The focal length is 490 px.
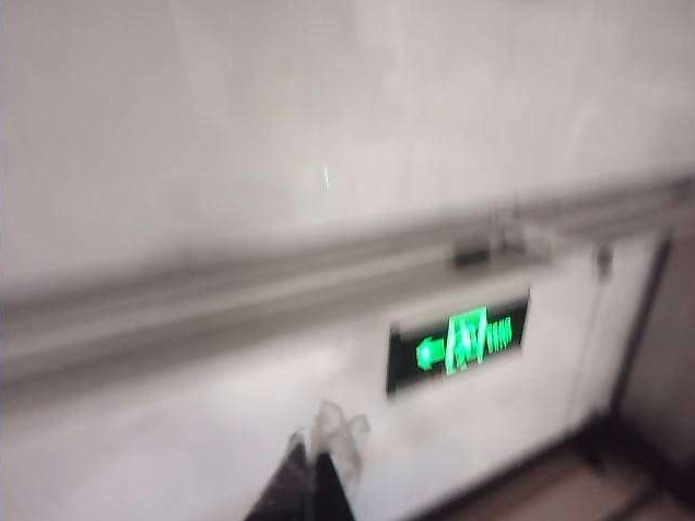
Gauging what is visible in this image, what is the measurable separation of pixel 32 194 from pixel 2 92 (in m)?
0.056

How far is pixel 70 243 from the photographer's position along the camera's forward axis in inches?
12.04

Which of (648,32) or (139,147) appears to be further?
(648,32)

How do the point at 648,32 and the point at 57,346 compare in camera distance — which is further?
the point at 648,32

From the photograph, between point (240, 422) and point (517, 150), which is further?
point (240, 422)

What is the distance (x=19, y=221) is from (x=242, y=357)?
0.161m

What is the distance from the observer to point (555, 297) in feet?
3.065

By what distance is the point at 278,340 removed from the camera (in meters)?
0.366

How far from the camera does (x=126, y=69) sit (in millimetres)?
279

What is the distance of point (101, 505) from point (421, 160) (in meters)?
0.579

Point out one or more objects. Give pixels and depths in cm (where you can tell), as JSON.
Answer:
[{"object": "lit green exit sign", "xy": [462, 338]}, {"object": "whiteboard", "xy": [324, 130], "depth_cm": 35.6}, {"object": "rail", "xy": [270, 282], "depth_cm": 39.0}]

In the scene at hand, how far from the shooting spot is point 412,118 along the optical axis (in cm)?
39.0

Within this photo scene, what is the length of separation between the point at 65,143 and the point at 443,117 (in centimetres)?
27.0

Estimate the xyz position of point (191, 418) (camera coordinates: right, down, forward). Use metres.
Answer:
(-0.202, 0.205, 0.648)

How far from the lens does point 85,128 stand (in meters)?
0.282

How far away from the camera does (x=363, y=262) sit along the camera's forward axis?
428 millimetres

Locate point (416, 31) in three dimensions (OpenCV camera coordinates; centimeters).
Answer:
(5.0, -16.5, 35.7)

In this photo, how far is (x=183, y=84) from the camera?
297 mm
